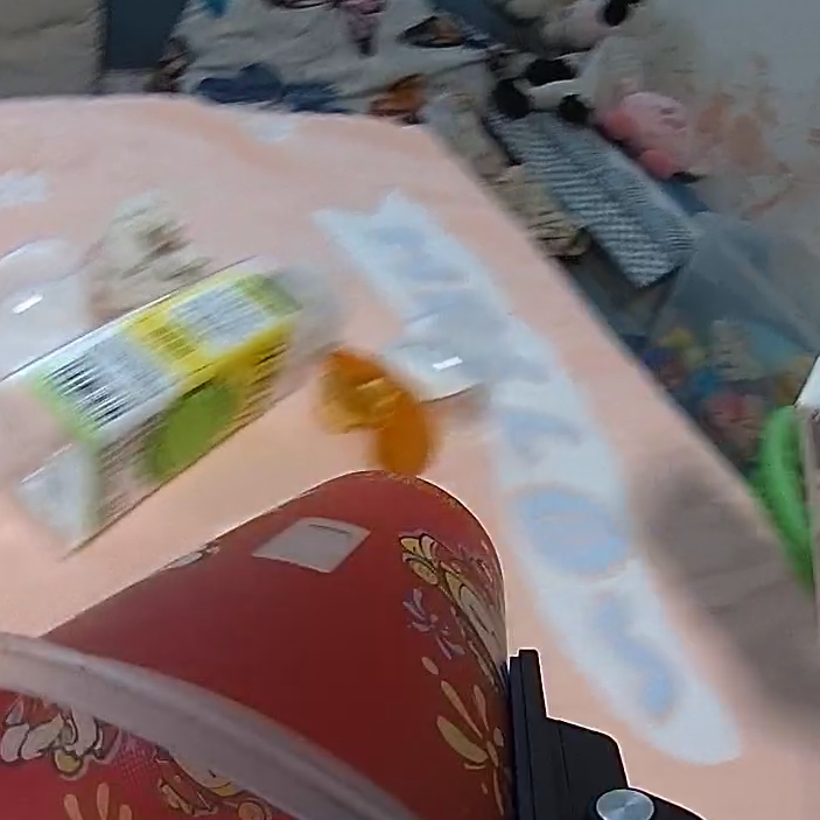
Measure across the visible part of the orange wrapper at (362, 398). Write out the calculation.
True size ≈ 6.2 cm
Edge pixels: (321, 361), (431, 460)
Size in pixels = sqrt((431 - 321)^2 + (460 - 361)^2) = 148 px
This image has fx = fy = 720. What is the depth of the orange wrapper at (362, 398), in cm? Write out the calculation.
Depth = focal length * true size / size in pixels = 720 * 6.2 / 148 = 30.2 cm
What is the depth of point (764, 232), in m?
1.11
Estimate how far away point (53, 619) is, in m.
0.19
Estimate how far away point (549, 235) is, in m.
1.16
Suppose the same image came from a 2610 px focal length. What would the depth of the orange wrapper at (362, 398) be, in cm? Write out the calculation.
Depth = focal length * true size / size in pixels = 2610 * 6.2 / 148 = 109.3 cm
